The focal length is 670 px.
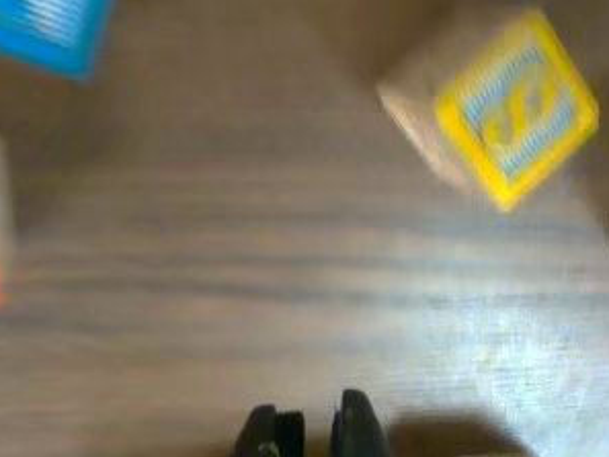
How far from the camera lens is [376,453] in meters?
0.078

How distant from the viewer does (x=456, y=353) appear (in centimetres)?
19.5

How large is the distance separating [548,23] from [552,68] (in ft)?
0.122

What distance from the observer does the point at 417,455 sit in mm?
203

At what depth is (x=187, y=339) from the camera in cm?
17.1

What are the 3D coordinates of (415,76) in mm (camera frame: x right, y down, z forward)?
(26, -35, 153)

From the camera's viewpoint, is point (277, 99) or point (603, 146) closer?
point (277, 99)

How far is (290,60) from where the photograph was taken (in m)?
0.156

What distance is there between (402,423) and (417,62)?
0.104m

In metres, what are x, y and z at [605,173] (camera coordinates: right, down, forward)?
(0.086, -0.016, 0.190)

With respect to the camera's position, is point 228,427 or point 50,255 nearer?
point 50,255

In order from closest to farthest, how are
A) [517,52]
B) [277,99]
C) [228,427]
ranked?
1. [517,52]
2. [277,99]
3. [228,427]

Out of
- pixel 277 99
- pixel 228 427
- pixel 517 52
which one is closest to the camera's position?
pixel 517 52

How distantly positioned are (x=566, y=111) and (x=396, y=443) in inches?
4.26

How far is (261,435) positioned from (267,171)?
9.0 centimetres

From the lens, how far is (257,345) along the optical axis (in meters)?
0.177

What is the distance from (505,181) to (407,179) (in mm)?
32

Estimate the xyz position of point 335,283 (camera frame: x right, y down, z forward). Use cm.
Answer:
(0.8, 1.4, 17.7)

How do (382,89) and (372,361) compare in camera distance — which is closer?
(382,89)

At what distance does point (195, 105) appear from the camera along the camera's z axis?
0.503 ft

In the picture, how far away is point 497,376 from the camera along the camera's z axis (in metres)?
0.202

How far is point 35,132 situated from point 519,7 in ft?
0.399

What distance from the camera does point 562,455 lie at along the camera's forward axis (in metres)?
0.219
